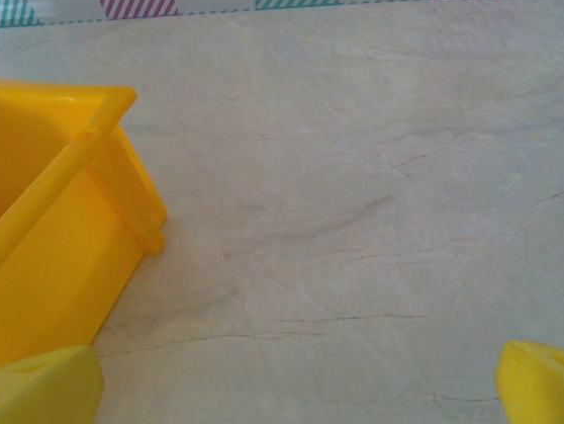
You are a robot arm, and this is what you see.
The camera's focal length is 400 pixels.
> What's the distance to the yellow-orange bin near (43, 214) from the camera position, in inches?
5.4 in
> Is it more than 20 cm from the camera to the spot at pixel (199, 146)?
Yes
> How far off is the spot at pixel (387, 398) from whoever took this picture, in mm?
150 mm
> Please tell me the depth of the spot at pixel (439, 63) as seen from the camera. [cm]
29.2 cm
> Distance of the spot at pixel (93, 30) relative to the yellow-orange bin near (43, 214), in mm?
351 mm
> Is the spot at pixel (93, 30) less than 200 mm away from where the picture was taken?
No
